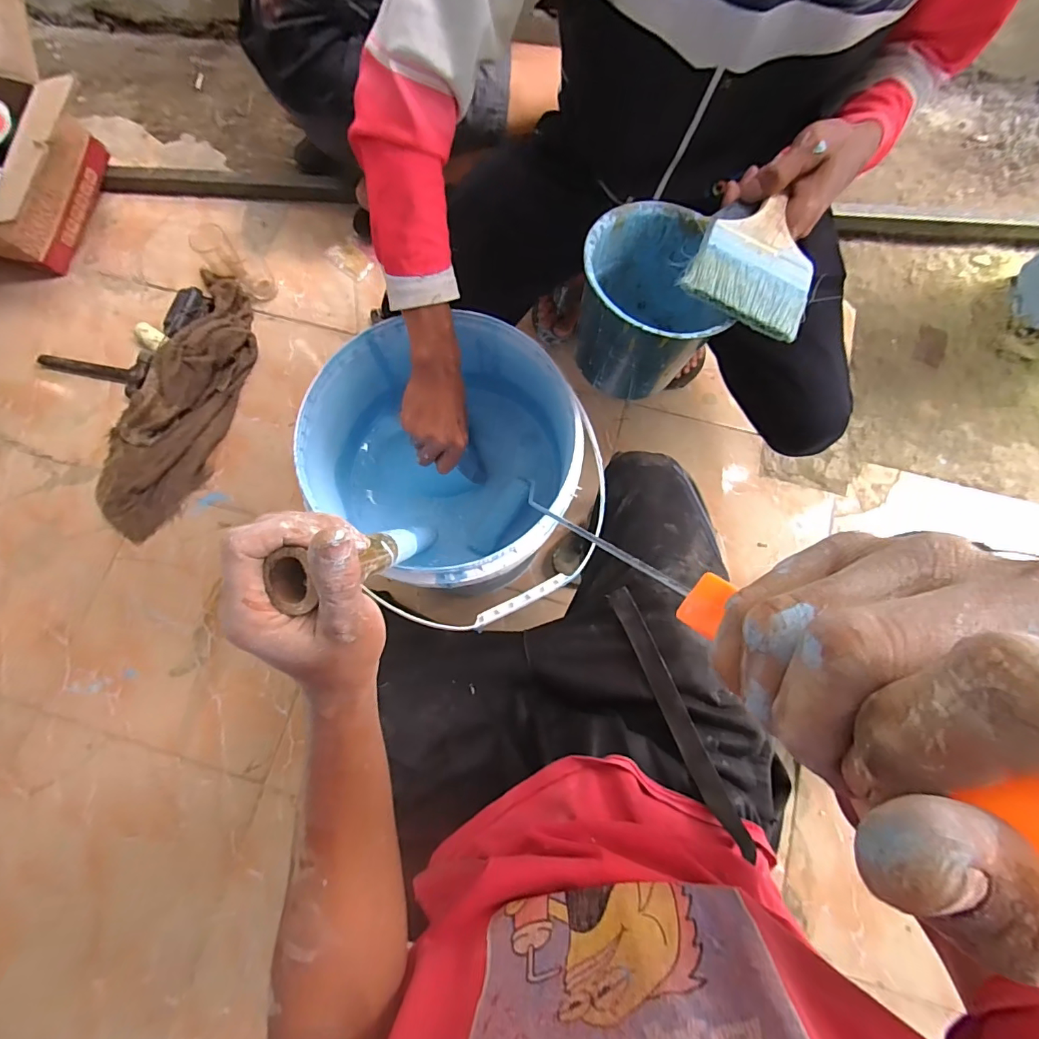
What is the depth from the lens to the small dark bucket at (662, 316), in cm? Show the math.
Edge pixels: (645, 201), (645, 398)
Real span across the view: about 18.3 cm
Apparent span = 398 - 201 = 197 px
Focal length: about 480 px
Distance = focal length * real span / apparent span = 480 * 18.3 / 197 = 44.6 cm
